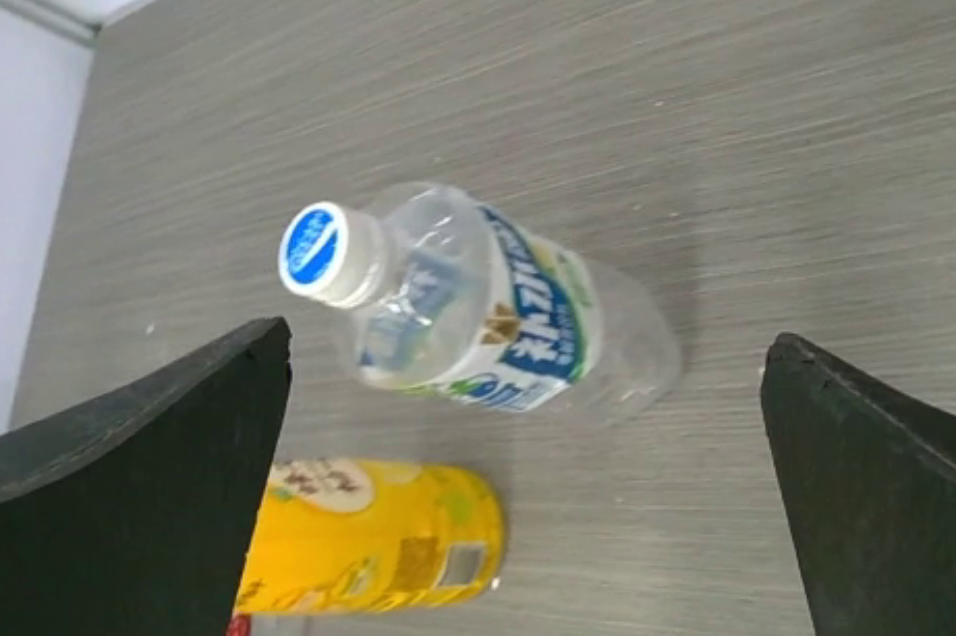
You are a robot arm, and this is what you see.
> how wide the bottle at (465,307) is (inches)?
It's about 2.6 in across.
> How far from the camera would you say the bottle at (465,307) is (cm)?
Roughly 26.4 cm.
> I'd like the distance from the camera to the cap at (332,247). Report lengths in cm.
Somewhere near 24.2 cm.
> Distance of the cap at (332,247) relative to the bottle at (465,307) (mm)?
It's about 48 mm.
